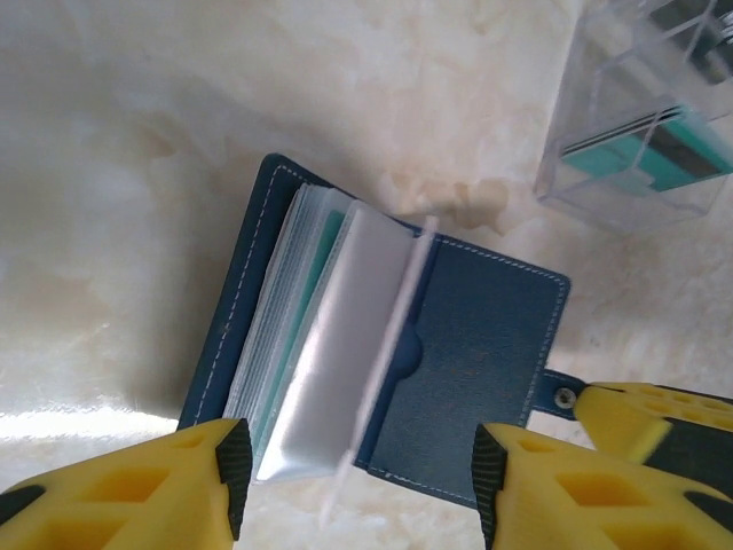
pixel 289,165 camera distance:
0.134 m
camera range to pixel 362,306:
0.158 m
pixel 331,42 range from camera:
0.158 m
measured depth of pixel 385,438:
0.184 m
lens-to-pixel 220,507 distance:
0.076 m
